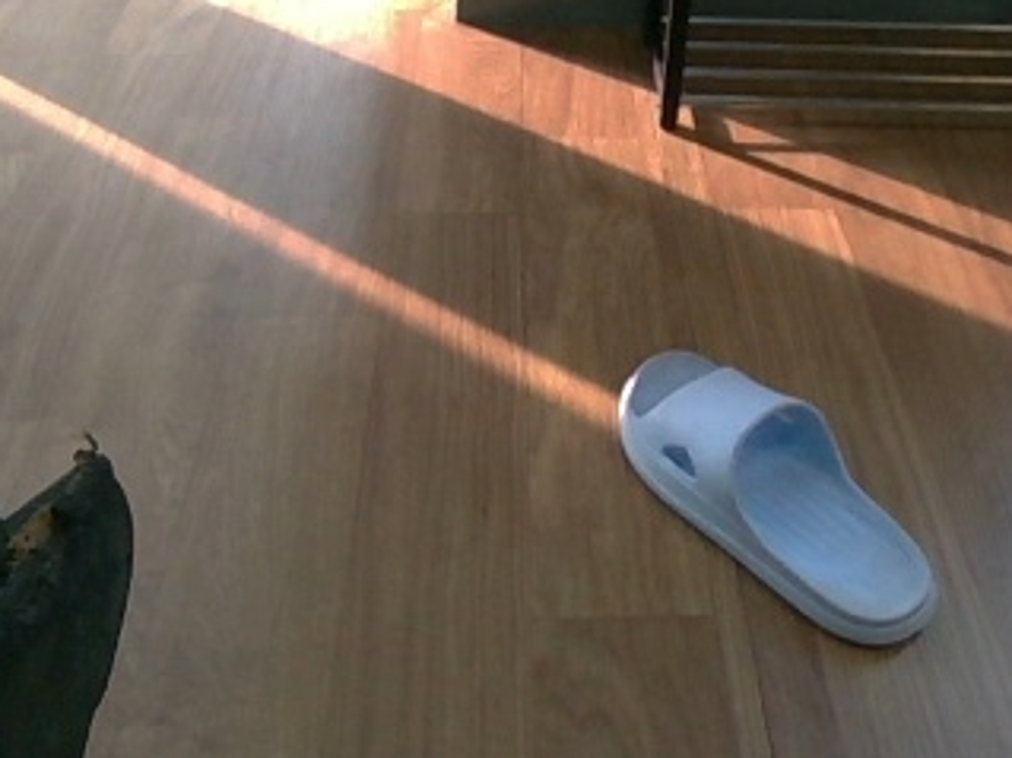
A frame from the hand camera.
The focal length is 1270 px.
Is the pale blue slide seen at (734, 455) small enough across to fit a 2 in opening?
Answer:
No.
